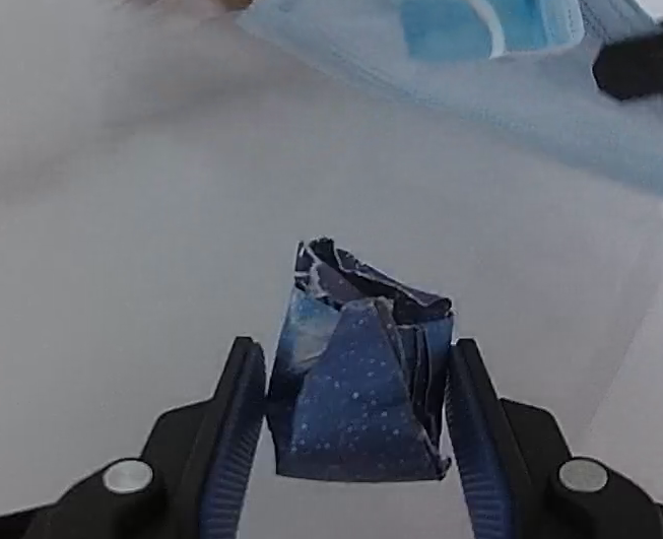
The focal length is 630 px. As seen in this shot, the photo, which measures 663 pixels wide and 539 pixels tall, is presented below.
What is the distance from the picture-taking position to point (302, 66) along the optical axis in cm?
24.8

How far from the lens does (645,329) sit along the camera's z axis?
8.38 inches

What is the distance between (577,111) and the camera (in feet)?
0.64

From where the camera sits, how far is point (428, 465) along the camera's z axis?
0.11 metres

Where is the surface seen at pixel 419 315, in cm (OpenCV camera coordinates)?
(1.6, 0.8, 11.2)

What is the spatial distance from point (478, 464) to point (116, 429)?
13.2 cm

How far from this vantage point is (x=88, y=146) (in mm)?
225

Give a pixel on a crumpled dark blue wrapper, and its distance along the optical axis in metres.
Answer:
[356,384], 0.103 metres

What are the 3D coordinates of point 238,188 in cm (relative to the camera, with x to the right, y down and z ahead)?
(-3.4, -2.9, 22.3)

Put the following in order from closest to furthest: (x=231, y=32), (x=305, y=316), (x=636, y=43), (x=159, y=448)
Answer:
(x=159, y=448), (x=305, y=316), (x=636, y=43), (x=231, y=32)

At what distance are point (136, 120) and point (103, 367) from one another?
3.86 inches

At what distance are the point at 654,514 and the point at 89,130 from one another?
22.6cm

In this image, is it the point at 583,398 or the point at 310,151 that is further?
the point at 310,151

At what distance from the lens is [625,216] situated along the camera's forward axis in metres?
0.23

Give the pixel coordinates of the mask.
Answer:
[516, 59]

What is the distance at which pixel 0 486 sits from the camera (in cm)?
17.4

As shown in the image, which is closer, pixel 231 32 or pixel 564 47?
pixel 564 47

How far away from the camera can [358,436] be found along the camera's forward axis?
10.6 centimetres

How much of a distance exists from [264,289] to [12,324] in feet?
0.29
